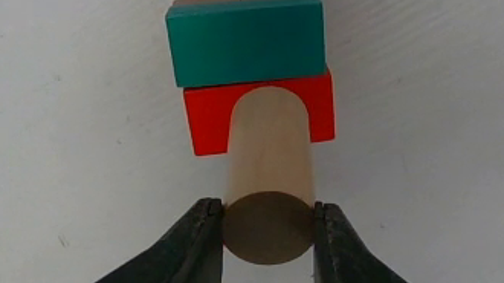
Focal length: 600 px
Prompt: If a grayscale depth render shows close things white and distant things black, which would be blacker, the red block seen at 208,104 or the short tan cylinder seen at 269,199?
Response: The red block

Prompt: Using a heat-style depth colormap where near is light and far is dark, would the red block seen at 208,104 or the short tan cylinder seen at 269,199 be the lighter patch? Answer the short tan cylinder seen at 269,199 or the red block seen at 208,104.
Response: The short tan cylinder

